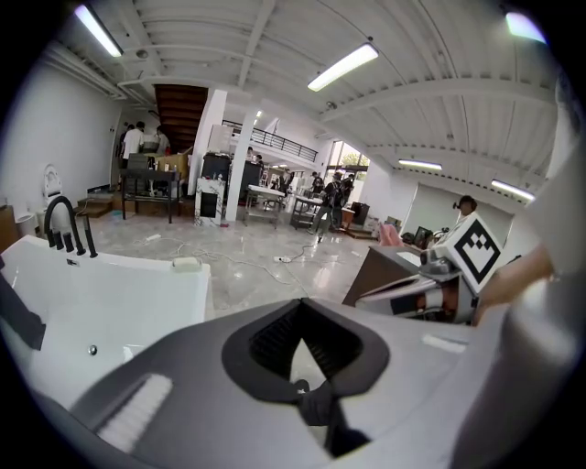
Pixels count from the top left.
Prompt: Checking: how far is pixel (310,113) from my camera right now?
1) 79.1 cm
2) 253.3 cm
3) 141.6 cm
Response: 2

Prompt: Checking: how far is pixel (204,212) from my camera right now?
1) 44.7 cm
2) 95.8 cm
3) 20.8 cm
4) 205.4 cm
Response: 4

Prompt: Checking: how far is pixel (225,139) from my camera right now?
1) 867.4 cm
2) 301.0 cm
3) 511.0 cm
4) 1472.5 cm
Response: 2

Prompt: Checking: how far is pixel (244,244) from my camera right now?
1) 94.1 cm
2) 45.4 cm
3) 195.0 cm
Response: 3

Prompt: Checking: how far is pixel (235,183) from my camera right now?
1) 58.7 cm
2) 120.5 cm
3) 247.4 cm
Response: 3

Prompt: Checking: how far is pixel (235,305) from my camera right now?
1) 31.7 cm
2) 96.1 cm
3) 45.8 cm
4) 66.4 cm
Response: 2

